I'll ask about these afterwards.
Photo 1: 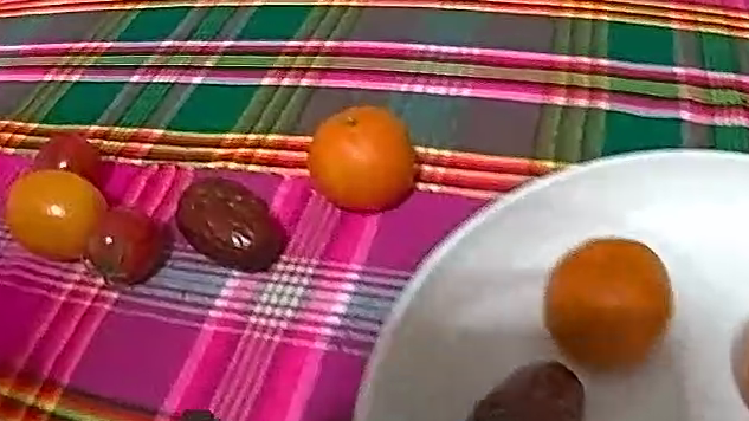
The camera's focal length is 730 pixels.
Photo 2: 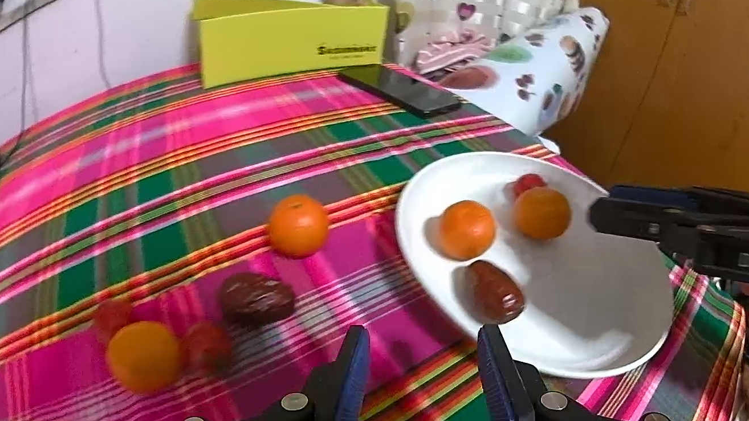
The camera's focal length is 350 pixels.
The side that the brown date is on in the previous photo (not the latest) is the left.
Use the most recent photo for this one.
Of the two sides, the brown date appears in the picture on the right.
